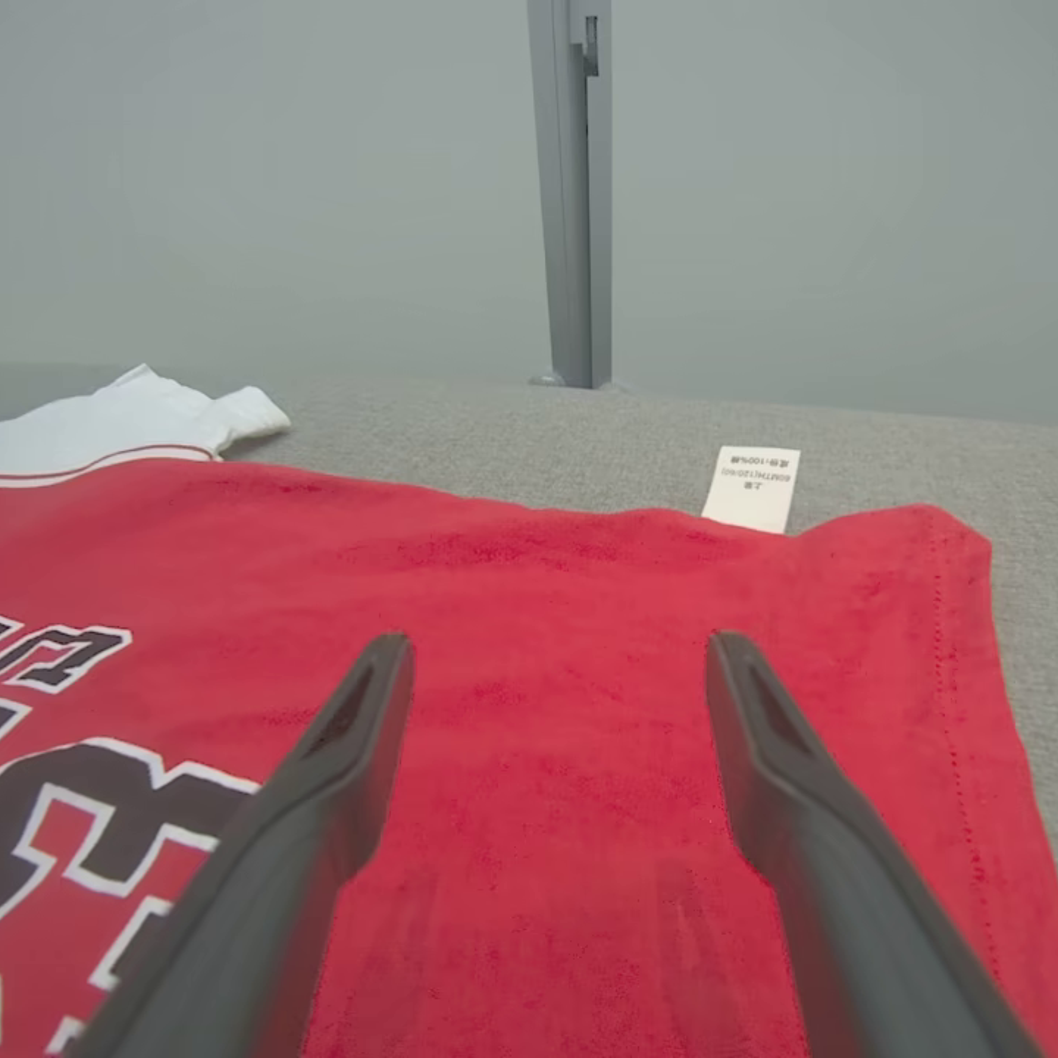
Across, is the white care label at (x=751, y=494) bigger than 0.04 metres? no
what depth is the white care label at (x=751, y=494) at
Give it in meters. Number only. 0.223
